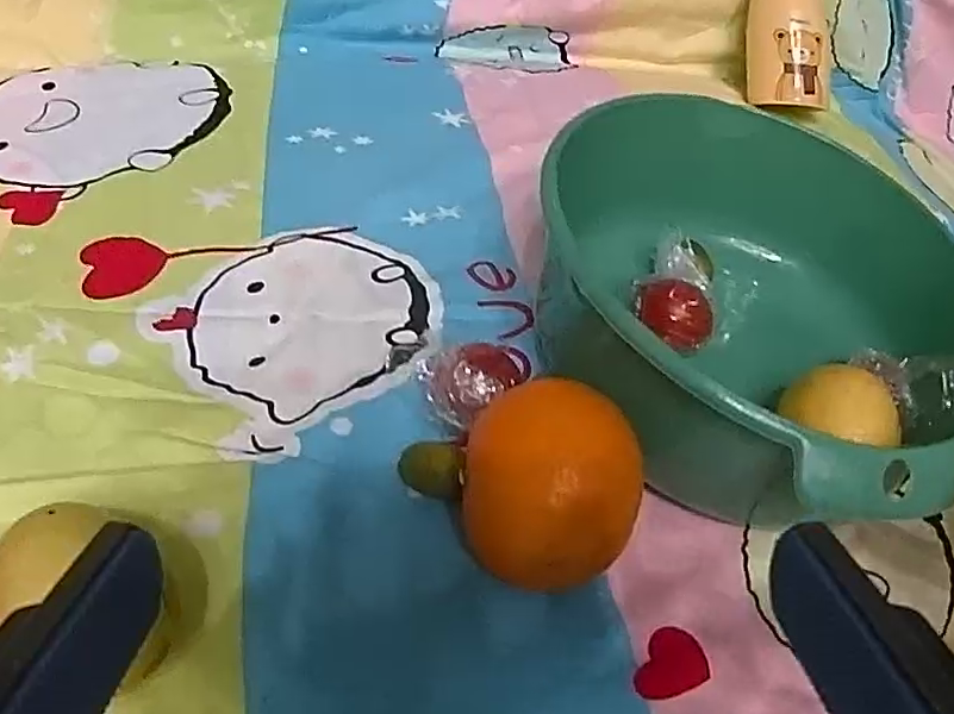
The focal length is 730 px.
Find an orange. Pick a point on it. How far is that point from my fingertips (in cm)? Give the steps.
Where the fingertips would meet: at (473, 511), depth: about 13.1 cm
Orange: at (553, 484), depth: about 19.6 cm
Forward = object depth - fingertip depth = 19.6 - 13.1 = 6.5 cm
Right of the fingertips: about 2.2 cm
Down from the fingertips: about 1.0 cm
Total distance = sqrt(forward^2 + right^2 + down^2) = sqrt(6.5^2 + 2.2^2 + 1.0^2) = 6.9 cm
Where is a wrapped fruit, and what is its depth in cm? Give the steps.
Position in the image: (473, 377)
Edges: (438, 410), (506, 347)
Span in the image = sqrt((506 - 438)^2 + (410 - 347)^2) = 93 px
Actual span: about 3.4 cm
Distance = focal length * actual span / span in the image = 730 * 3.4 / 93 = 26.7 cm
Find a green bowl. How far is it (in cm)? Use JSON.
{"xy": [771, 211], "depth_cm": 35.1}
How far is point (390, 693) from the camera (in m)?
0.19
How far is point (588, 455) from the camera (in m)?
0.20
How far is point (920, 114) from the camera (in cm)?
64.2
